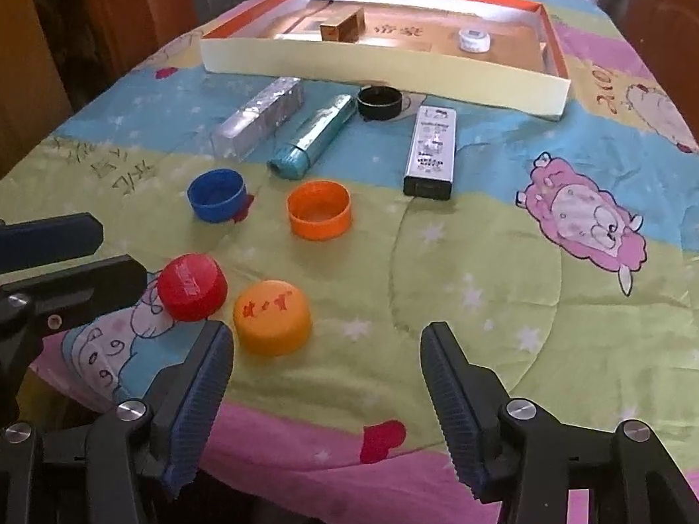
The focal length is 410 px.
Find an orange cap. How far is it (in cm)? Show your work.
Location: (273, 318)
Endpoints: (265, 280), (278, 355)
Apparent size = √((278 - 265)² + (355 - 280)²) = 76 px
Actual size ≈ 3.0 cm
Distance from the camera = focal length × actual size / apparent size = 410 × 3.0 / 76 = 16.2 cm
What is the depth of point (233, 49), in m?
0.310
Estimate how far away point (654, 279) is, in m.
0.156
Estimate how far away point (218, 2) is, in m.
2.017
